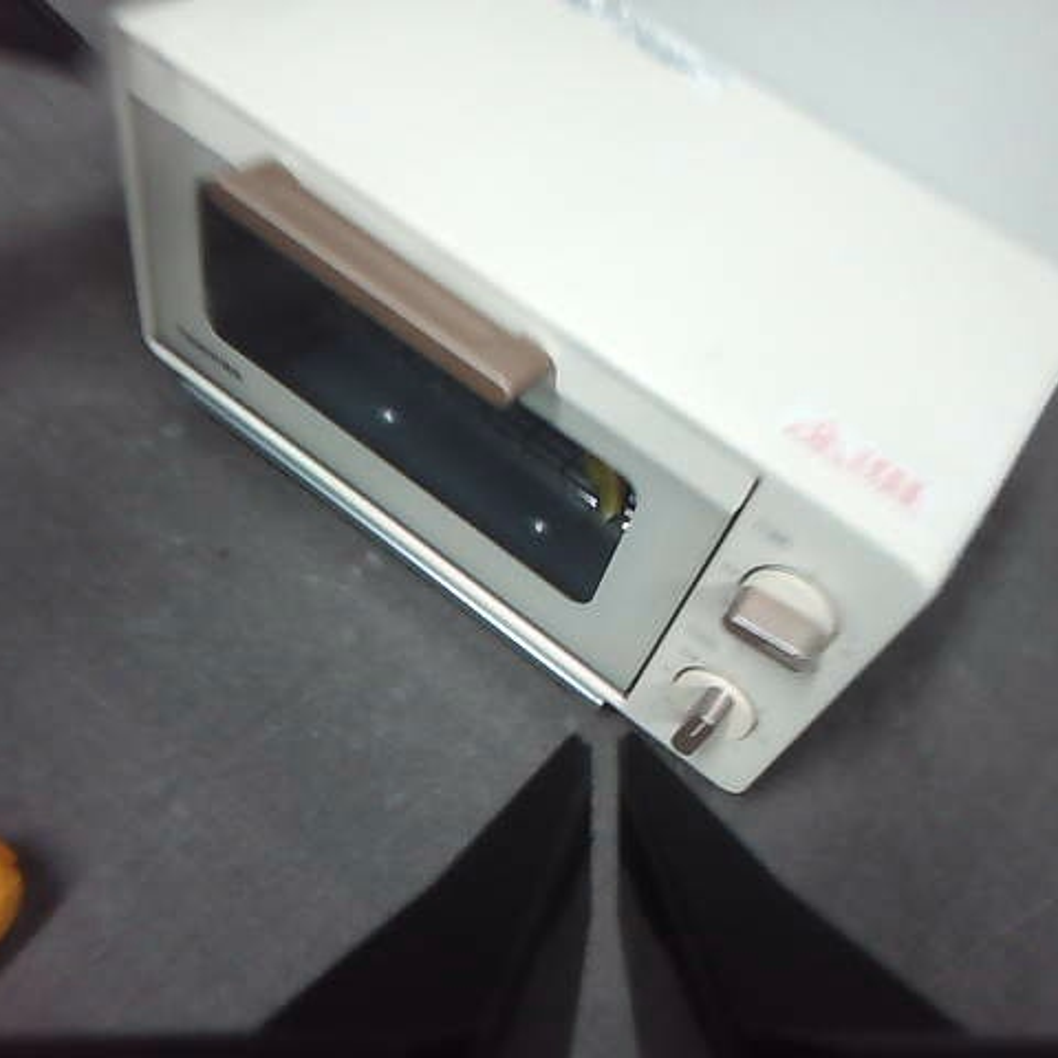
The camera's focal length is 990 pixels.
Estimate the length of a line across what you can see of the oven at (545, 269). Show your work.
Actual span ~ 26.5 cm
Opposite edges: (371, 532), (691, 51)
Span in the image = sqrt((691 - 371)**2 + (532 - 51)**2) = 578 px
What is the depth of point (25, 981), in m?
0.349
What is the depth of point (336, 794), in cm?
41.7
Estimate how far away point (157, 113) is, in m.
0.377
